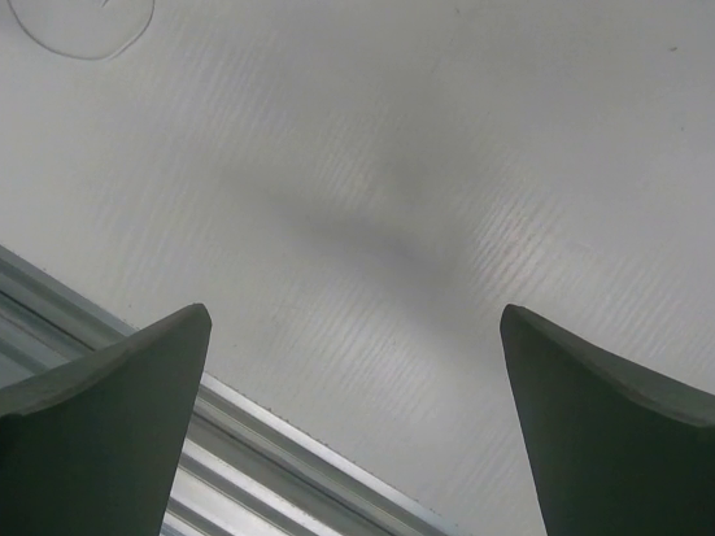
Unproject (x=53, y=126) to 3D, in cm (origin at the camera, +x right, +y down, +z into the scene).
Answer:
(-16.0, -7.4, 26.3)

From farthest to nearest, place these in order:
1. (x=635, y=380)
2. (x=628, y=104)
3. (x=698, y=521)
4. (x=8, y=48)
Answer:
1. (x=8, y=48)
2. (x=628, y=104)
3. (x=635, y=380)
4. (x=698, y=521)

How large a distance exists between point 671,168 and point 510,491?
0.18 metres

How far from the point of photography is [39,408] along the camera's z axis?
76mm

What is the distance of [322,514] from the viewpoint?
285mm

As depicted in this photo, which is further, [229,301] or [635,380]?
[229,301]

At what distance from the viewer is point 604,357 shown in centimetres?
10.4

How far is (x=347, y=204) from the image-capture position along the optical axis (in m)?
0.26

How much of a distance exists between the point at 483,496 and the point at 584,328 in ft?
0.35

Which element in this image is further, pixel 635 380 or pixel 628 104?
pixel 628 104

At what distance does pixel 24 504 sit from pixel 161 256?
0.21 meters

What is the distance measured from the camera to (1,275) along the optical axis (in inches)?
11.04

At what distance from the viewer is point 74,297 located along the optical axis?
0.913ft

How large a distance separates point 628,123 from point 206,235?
0.21m

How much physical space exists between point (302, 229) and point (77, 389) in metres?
0.18

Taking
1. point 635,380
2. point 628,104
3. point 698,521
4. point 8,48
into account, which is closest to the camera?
point 698,521

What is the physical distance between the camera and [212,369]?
27.7cm

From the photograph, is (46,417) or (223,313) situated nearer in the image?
(46,417)

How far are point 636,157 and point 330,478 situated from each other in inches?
9.00

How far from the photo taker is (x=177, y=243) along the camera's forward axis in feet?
0.88

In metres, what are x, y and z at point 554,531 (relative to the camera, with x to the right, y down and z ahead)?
(0.044, 0.059, 0.114)

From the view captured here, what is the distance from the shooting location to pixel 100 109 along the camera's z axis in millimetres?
259

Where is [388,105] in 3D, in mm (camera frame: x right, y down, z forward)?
(15, -79, 245)
